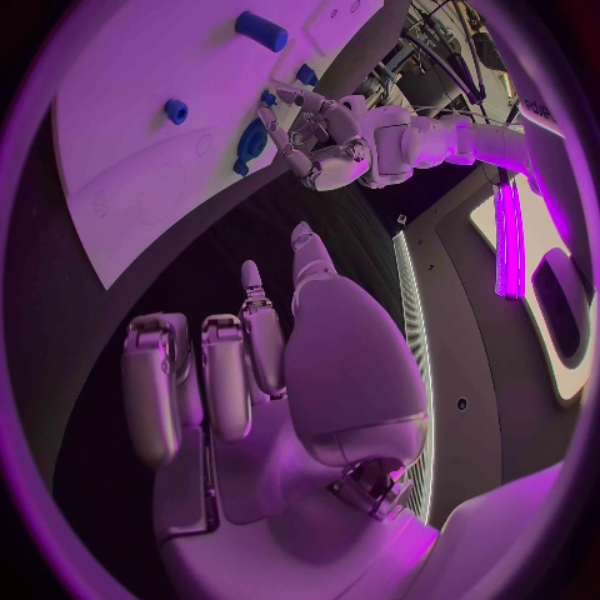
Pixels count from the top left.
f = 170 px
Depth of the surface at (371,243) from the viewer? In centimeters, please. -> 182.6 cm
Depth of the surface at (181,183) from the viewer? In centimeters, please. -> 15.5 cm
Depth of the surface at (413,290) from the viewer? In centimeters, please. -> 201.8 cm
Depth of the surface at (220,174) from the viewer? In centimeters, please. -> 21.7 cm
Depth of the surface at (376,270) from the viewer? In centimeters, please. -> 165.1 cm
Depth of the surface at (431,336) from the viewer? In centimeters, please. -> 156.1 cm
